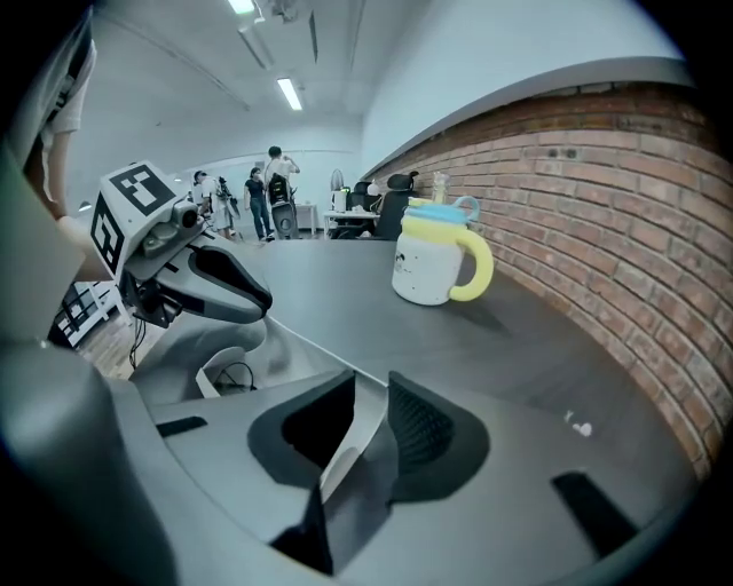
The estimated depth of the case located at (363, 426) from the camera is 4.7 in.
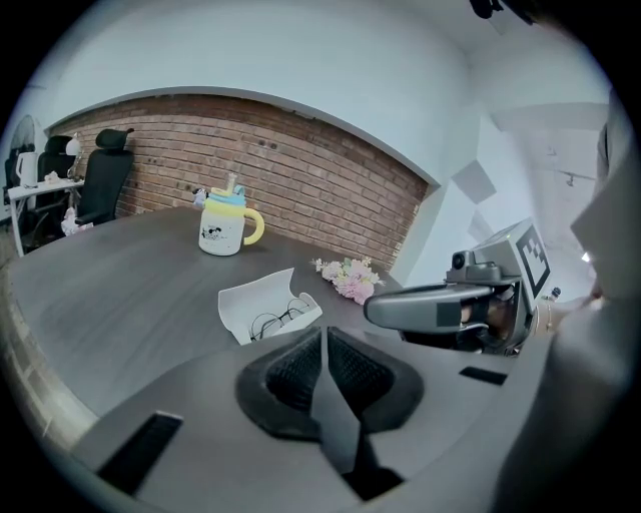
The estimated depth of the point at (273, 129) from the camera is 26.6 in.
